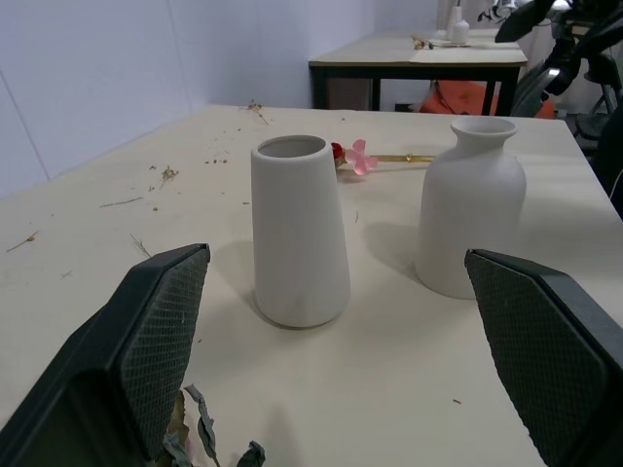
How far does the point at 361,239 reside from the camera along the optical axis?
0.40 metres

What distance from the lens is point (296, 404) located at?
241 millimetres

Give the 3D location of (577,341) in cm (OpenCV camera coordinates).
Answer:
(4.4, 1.8, 6.2)

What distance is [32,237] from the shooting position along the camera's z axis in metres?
0.45

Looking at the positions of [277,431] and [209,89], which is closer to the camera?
[277,431]

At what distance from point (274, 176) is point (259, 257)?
66 millimetres

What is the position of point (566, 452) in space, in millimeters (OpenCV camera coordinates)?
(44, 37, 65)

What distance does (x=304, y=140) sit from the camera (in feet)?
0.88

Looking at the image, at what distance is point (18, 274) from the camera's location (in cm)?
38.2

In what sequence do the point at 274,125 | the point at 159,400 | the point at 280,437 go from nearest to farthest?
the point at 159,400, the point at 280,437, the point at 274,125

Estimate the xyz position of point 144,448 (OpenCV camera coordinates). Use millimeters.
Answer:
(-29, 37, 66)

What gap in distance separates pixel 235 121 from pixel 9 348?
2.155 feet

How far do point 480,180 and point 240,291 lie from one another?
0.698ft

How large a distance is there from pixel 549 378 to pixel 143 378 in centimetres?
7.2

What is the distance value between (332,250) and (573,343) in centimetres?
20.8

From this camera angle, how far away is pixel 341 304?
298mm

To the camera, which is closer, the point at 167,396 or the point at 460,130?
the point at 167,396

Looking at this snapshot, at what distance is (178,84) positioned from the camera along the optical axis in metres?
0.81

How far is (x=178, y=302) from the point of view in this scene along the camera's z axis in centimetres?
8.0

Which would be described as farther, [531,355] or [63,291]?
[63,291]

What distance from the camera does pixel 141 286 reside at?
72mm

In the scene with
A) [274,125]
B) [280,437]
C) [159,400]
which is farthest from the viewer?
[274,125]

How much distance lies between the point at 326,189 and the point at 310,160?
2.4cm
